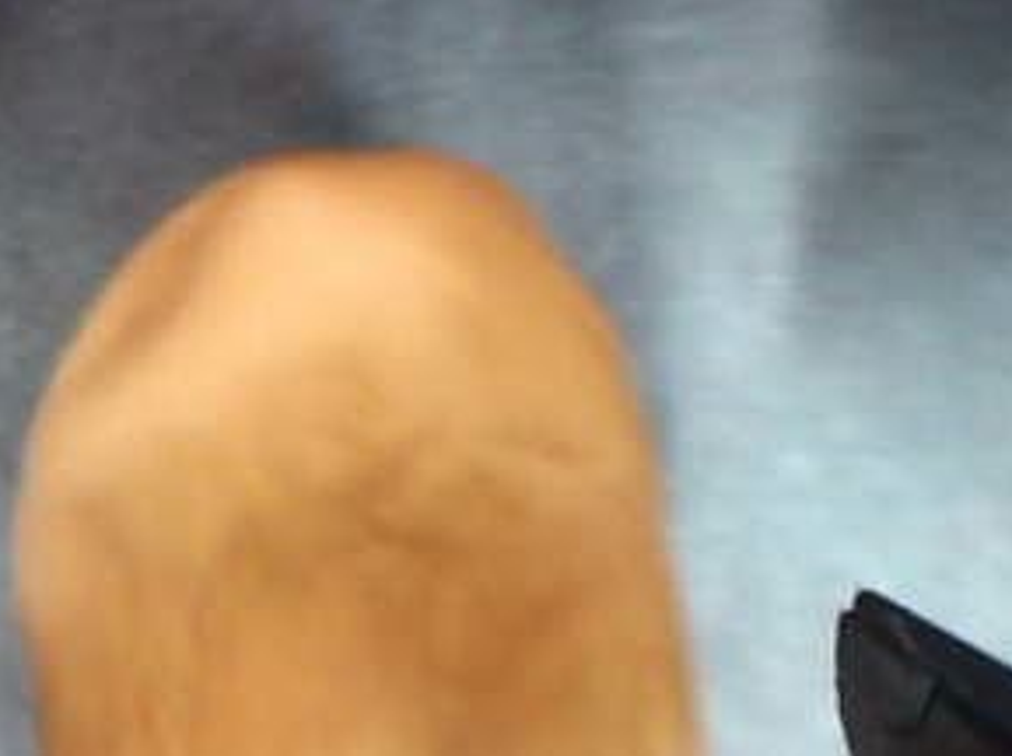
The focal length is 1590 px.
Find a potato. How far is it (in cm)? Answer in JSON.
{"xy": [358, 663], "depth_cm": 11.9}
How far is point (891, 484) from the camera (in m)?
0.174
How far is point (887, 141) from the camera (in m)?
0.168
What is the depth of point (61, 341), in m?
0.175
